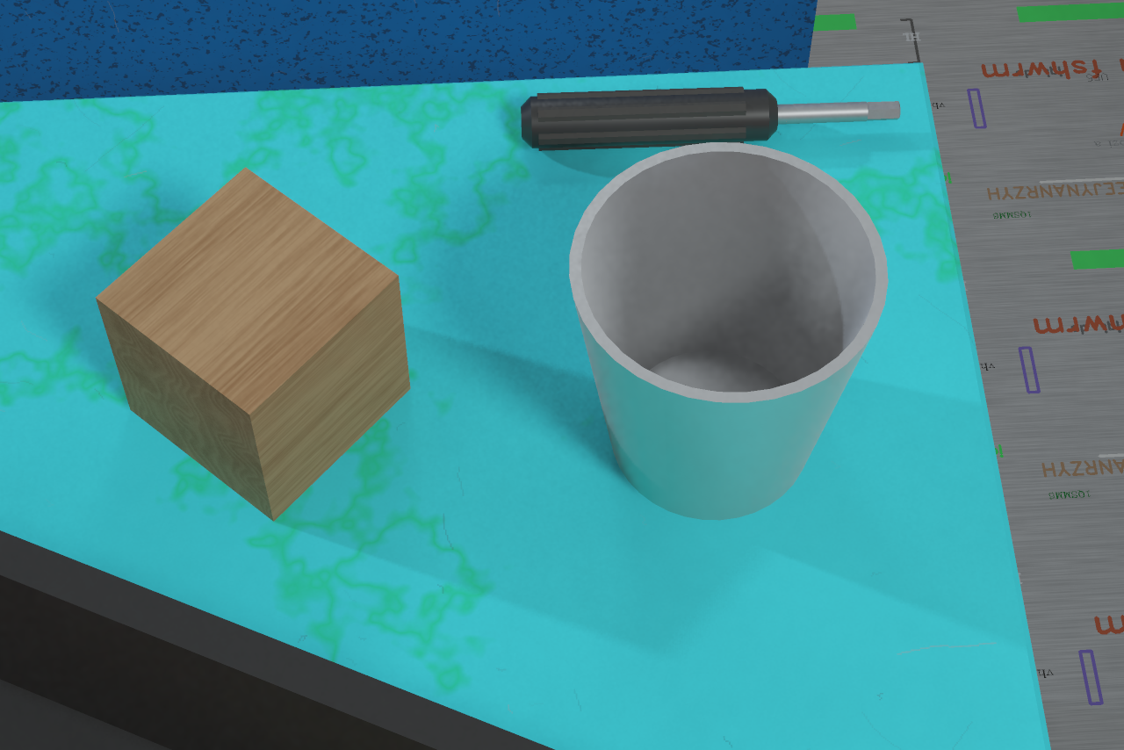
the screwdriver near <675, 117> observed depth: 66 cm
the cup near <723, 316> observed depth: 62 cm
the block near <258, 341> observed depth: 57 cm
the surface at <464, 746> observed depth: 49 cm
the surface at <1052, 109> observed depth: 185 cm
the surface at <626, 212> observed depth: 58 cm
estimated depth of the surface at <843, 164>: 67 cm
